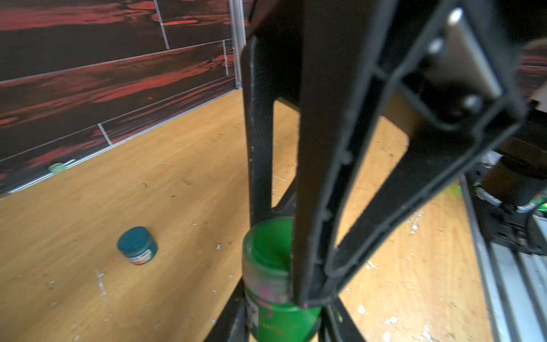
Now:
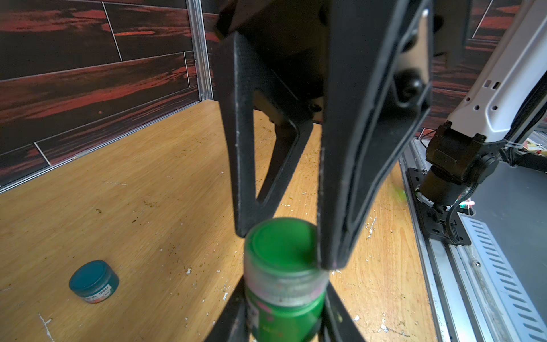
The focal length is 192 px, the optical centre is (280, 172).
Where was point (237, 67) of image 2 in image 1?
moved
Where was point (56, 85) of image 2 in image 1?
[115, 72]
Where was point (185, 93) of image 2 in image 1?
[223, 81]
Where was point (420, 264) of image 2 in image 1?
[478, 270]
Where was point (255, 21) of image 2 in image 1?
moved
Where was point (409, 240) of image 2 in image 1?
[464, 242]
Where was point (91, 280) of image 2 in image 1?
[135, 242]
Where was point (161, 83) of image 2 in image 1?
[201, 71]
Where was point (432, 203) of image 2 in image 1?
[498, 202]
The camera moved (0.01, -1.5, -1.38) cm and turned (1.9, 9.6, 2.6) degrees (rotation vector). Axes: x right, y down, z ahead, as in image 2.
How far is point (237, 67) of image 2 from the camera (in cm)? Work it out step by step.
Same point in image 1: it moved, so can't triangulate
Estimated depth ≈ 7.5 cm
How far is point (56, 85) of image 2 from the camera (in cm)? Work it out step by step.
Same point in image 1: (115, 72)
Lens distortion: small, but non-square pixels can throw off triangulation
Estimated depth ≈ 38.1 cm
